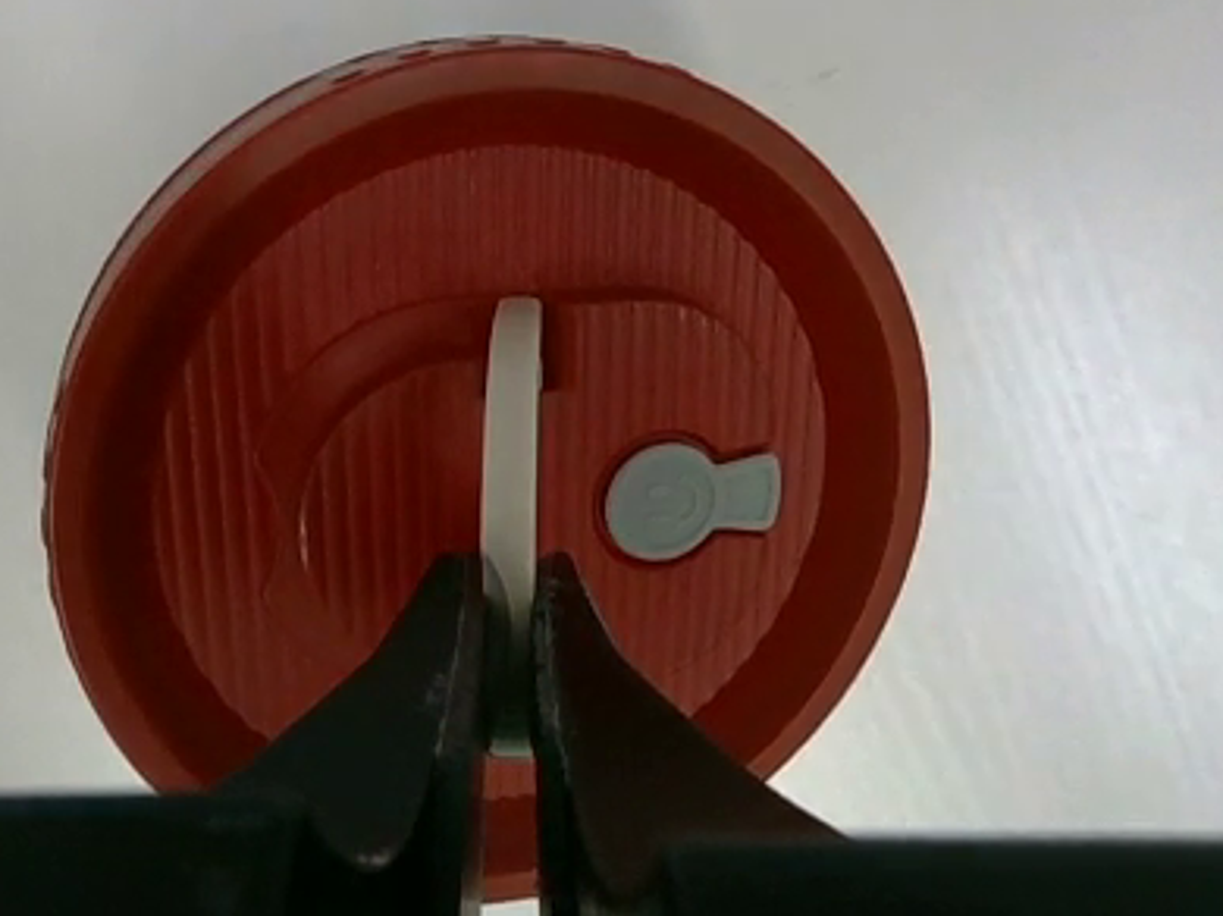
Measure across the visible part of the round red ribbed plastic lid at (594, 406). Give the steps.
Real span ≈ 10.6 cm
Opposite edges: (55, 421), (923, 398)
Span in the image = √((923 - 55)² + (421 - 398)²) = 868 px
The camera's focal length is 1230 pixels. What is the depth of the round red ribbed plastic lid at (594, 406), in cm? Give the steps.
Distance = focal length · real span / span in the image = 1230 · 10.6 / 868 = 15.0 cm
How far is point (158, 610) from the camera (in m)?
0.153
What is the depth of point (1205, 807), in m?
0.285
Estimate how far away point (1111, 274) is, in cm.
26.7
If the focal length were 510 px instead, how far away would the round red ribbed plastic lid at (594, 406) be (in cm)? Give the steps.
Distance = focal length · real span / span in the image = 510 · 10.6 / 868 = 6.2 cm
